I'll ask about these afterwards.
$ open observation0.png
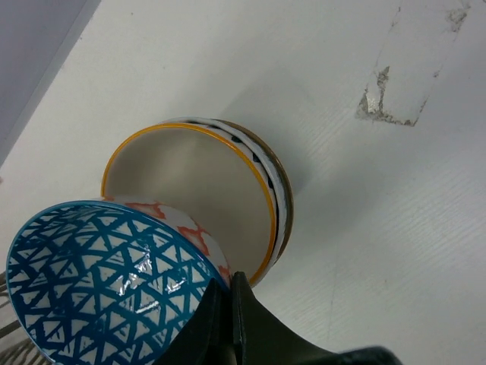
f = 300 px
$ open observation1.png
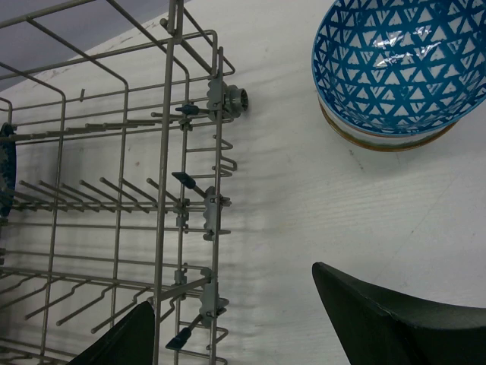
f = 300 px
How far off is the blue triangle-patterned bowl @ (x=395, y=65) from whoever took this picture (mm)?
193

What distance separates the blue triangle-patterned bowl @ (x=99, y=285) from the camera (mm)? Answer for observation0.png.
156

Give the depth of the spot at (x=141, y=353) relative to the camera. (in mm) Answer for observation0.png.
149

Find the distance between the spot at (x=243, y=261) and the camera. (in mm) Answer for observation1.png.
273

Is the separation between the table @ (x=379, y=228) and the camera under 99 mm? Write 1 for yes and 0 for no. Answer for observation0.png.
0

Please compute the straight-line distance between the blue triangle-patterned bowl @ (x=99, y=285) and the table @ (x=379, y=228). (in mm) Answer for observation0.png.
188

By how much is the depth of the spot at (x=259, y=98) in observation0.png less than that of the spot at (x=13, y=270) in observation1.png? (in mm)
106

